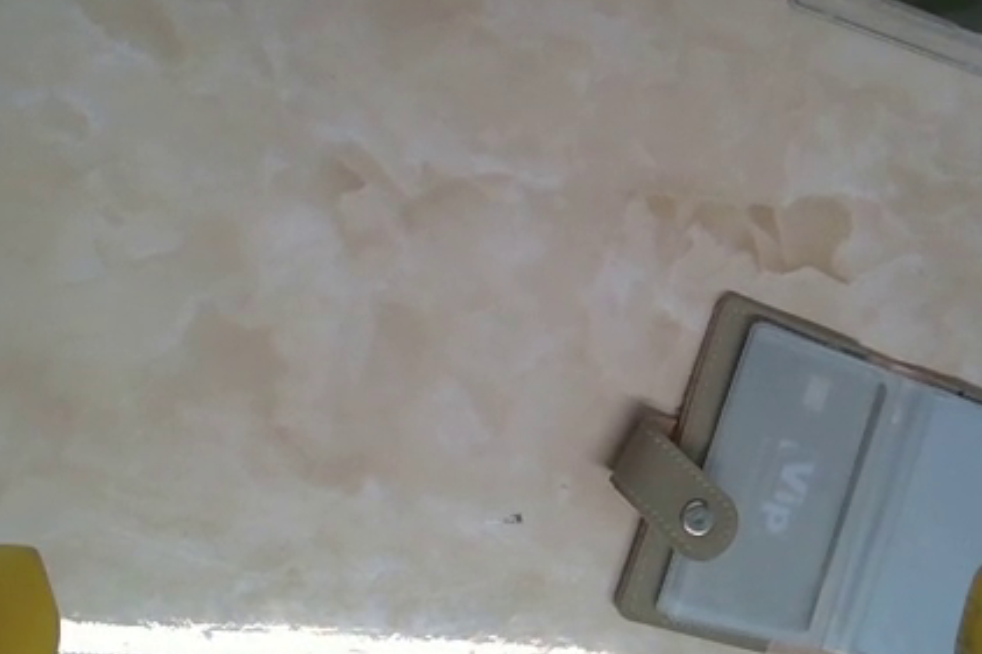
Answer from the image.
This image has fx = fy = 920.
1. Tool tip moves 7.8cm along its heading. Still short of the pale card @ (x=790, y=468) afterwards?
yes
2. My fingers vs the pale card @ (x=790, y=468): how far apart, left to right in centimetres?
Just about 8.9cm right.
